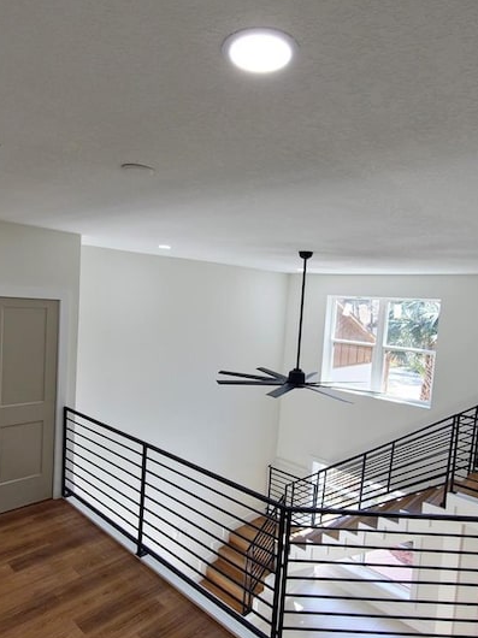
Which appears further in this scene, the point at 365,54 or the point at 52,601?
the point at 52,601

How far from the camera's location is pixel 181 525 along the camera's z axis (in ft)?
22.7

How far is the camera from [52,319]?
169 inches

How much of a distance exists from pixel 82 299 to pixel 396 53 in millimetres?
4845

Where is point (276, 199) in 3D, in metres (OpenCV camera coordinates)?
(0.21, -0.66, 2.59)

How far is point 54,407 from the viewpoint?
438 cm

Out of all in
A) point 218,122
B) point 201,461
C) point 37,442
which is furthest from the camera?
point 201,461

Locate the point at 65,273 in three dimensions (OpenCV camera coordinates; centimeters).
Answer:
(-163, -42, 436)

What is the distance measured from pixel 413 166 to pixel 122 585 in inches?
123

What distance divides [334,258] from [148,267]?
2.40 meters

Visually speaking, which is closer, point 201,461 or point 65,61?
point 65,61

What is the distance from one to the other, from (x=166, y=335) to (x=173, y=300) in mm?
496

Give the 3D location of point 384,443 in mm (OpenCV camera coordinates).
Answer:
(2194, 1891, 6918)

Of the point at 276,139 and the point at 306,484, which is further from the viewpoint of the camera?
the point at 306,484

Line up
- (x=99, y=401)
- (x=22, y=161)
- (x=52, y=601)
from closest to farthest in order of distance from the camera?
(x=22, y=161)
(x=52, y=601)
(x=99, y=401)

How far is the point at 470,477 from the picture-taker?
580 centimetres

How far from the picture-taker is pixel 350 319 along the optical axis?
762cm

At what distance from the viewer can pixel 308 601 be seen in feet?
21.5

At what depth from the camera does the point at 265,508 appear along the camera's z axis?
8410mm

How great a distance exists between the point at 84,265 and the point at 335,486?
5039mm

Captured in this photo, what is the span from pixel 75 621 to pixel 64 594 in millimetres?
305

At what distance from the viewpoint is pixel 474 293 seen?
6227 millimetres

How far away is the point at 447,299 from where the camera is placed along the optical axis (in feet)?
21.2
